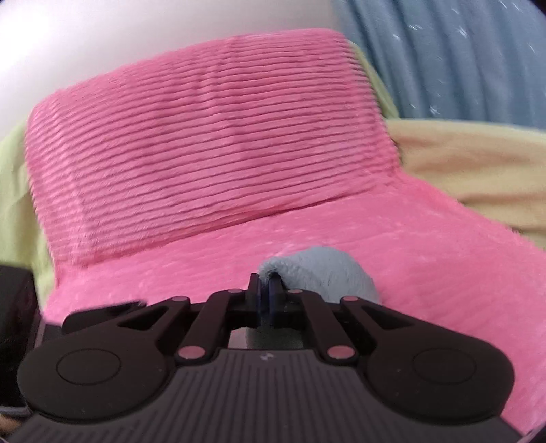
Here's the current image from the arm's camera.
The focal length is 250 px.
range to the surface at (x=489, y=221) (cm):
30.4
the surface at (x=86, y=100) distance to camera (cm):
41.2
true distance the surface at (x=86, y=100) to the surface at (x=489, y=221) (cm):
80.5
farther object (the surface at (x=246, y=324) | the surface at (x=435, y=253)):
surface at (x=435, y=253)
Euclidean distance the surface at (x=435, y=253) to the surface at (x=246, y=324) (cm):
28.9
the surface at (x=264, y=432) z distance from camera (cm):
3.5
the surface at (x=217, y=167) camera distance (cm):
47.5
